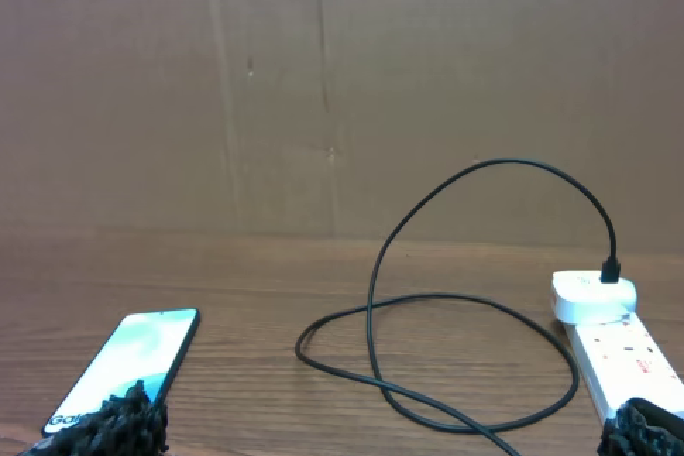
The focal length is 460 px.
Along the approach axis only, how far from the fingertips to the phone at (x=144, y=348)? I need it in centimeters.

26.5 centimetres.

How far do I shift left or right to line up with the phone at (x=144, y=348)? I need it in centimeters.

23.0 centimetres left.

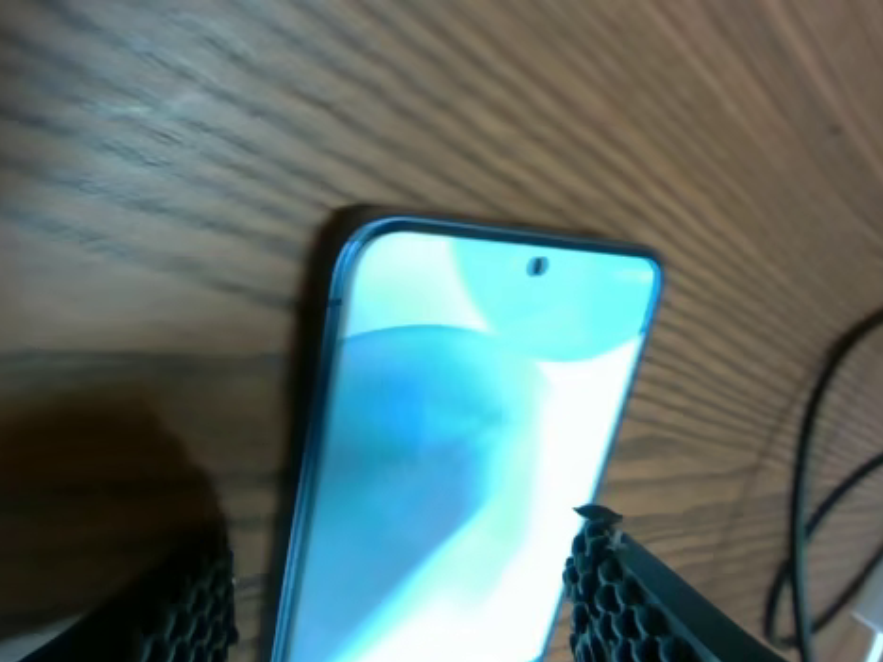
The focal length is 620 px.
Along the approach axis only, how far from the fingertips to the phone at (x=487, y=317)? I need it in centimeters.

2.1 centimetres.

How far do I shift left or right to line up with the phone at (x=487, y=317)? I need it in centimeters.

1.8 centimetres right.

